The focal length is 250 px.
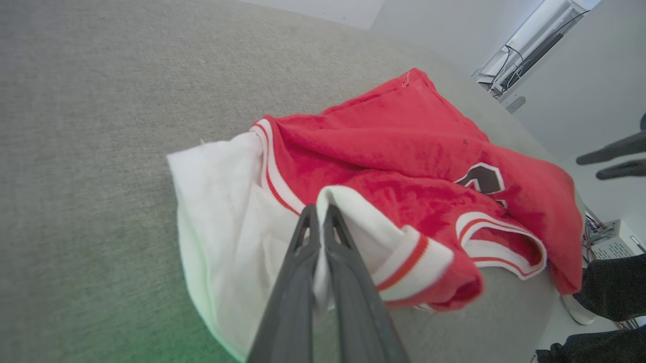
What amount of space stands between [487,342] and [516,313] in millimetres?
42

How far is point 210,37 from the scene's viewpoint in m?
0.207

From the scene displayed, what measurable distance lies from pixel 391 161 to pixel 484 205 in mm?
100

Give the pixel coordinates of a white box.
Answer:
(611, 236)

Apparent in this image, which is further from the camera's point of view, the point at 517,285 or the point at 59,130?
the point at 517,285

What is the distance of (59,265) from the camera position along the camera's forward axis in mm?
87

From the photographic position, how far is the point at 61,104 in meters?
0.124

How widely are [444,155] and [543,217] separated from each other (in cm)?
11.0

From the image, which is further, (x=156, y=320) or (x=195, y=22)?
(x=195, y=22)

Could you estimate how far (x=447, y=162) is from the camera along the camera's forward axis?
0.641ft

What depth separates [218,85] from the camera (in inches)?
6.76

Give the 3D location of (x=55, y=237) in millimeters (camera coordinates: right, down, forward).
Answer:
(-103, 25, 91)

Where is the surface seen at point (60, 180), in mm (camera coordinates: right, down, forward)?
(-113, 3, 103)

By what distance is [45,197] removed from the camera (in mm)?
97

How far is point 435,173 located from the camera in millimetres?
193

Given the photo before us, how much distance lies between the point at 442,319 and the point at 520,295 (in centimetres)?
9.0

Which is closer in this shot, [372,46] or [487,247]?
[487,247]

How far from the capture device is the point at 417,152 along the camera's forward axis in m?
0.181
